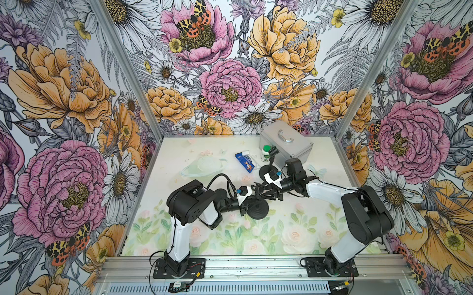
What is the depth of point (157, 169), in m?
1.091
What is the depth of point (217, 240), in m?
0.829
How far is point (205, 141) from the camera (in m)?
1.224
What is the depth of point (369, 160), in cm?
98.2
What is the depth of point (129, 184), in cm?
94.6
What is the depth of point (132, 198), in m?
0.970
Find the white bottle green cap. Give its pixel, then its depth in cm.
(265, 157), 107.2 cm
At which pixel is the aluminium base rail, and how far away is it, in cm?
(281, 268), 76.8 cm
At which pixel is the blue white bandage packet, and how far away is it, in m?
(244, 157), 1.079 m
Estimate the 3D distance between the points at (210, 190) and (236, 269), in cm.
40.2
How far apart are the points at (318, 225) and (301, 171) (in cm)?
30.7
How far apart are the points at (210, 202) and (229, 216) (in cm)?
33.9
